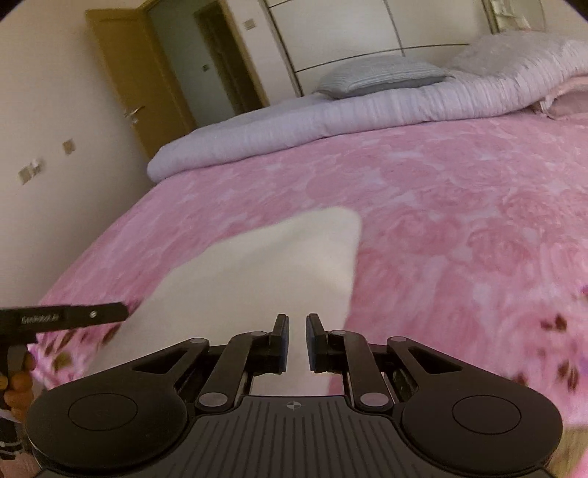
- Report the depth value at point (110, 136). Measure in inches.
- ~54.8 inches
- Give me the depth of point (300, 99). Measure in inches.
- ~39.7 inches
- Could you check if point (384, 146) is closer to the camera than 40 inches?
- yes
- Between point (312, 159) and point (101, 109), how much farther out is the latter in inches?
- ~25.7 inches
